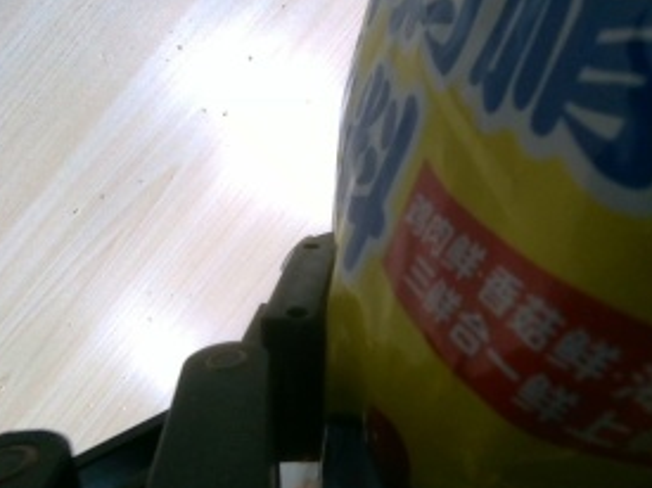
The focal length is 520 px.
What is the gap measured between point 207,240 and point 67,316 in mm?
100

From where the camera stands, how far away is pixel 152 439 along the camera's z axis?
0.081 meters

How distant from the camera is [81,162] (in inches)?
9.83

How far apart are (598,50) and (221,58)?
0.253m

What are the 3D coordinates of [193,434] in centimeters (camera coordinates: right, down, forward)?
(-1.6, 2.4, 6.6)

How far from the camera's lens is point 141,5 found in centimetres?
21.3

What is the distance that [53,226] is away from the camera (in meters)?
0.265

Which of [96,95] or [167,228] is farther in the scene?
[167,228]

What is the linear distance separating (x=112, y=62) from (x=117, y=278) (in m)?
0.156

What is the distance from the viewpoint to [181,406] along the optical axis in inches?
2.82

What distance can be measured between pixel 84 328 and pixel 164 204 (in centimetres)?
10.1

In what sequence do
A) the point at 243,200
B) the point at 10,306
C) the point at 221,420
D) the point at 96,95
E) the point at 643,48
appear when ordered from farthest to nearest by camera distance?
1. the point at 243,200
2. the point at 10,306
3. the point at 96,95
4. the point at 221,420
5. the point at 643,48

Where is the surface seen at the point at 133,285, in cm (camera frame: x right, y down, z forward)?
(-12.5, 2.7, 35.7)

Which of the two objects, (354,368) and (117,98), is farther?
(117,98)

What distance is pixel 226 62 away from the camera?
27.4cm

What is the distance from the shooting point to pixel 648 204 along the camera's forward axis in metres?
0.042

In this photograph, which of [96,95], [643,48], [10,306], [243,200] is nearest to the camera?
[643,48]

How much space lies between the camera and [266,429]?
0.067 meters

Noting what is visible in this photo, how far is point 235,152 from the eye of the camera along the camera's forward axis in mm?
336

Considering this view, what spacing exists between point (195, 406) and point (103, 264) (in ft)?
0.894

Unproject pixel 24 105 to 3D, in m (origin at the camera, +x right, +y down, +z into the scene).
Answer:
(-0.111, -0.052, 0.207)

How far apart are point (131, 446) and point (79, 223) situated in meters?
0.225

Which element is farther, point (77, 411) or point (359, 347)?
point (77, 411)
